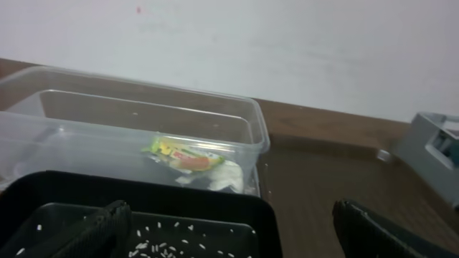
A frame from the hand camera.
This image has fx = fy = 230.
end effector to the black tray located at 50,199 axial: 12.7cm.
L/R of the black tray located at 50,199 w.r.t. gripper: Left.
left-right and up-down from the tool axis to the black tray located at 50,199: Left by 20.4cm, then down by 11.4cm.
